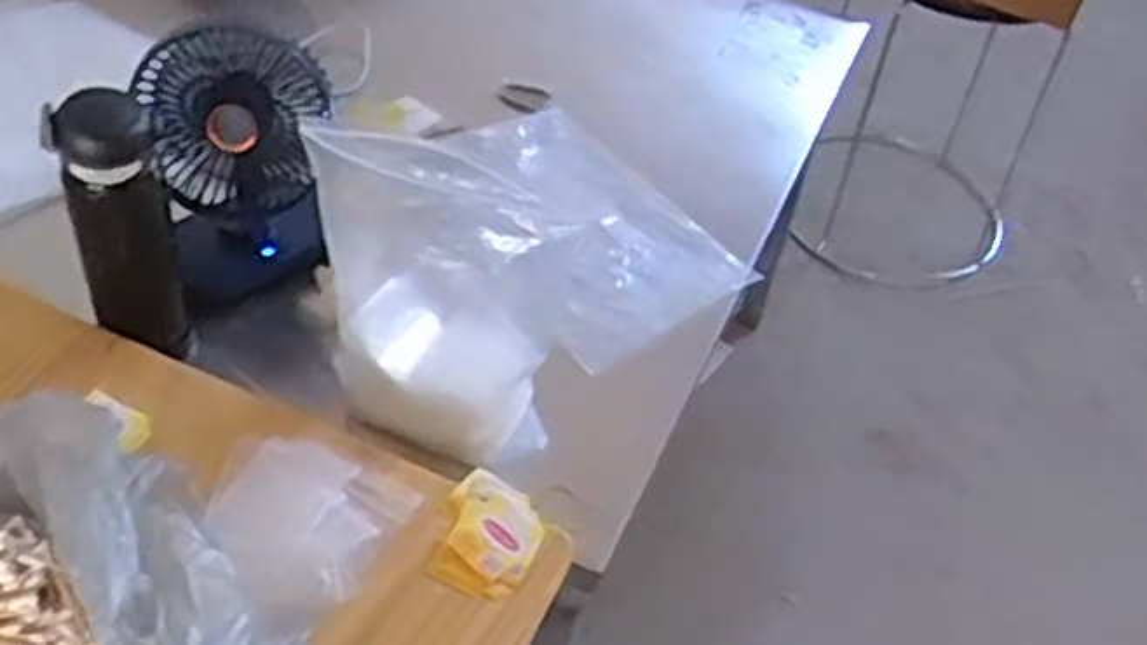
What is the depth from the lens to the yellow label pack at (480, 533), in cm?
74.3
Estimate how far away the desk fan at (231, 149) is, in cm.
89.6
